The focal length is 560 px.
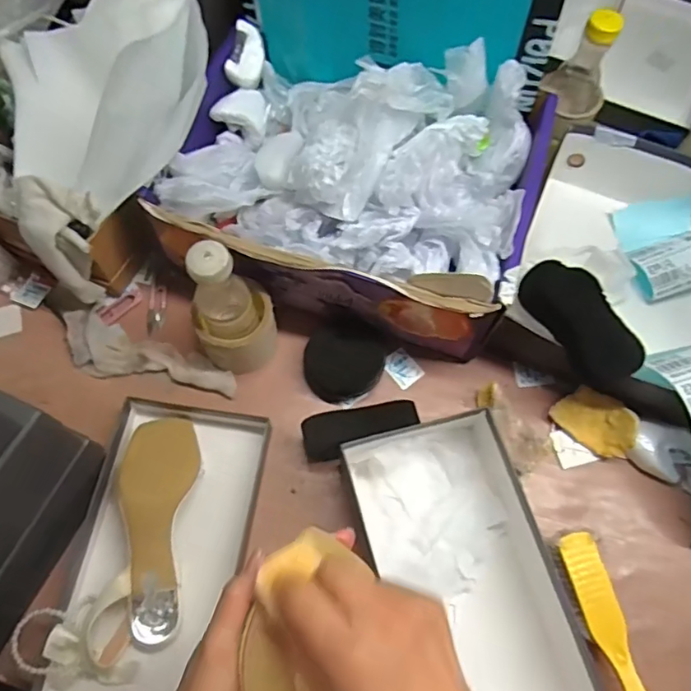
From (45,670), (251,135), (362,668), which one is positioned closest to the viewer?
(362,668)

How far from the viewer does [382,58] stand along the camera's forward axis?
0.653 m

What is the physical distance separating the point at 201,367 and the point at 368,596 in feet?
1.411

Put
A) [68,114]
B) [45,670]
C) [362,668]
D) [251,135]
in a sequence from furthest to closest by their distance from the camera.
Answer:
1. [251,135]
2. [68,114]
3. [45,670]
4. [362,668]

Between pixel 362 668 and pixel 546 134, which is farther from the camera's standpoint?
pixel 546 134

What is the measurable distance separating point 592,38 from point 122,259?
62.3cm

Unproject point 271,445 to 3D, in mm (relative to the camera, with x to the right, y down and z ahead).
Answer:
(-85, 113, 632)

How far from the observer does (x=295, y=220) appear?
23.67 inches

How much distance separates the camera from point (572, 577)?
0.550 metres

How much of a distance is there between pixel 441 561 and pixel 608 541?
0.632 ft

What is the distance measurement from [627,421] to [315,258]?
380mm

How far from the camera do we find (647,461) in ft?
1.998

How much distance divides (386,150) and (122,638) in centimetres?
56.4

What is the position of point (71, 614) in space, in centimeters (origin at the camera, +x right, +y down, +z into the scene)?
(-27.1, 26.7, 55.1)

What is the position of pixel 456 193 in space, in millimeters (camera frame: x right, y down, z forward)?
(127, -174, 639)

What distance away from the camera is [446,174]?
594mm

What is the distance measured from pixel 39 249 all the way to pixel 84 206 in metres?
0.069

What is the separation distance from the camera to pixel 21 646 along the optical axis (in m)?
0.513

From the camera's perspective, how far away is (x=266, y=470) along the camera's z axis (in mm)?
623

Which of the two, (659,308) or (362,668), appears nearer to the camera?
(362,668)

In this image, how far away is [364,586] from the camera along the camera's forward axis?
0.951ft

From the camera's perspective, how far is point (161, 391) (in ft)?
2.173

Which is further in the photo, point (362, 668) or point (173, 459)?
point (173, 459)
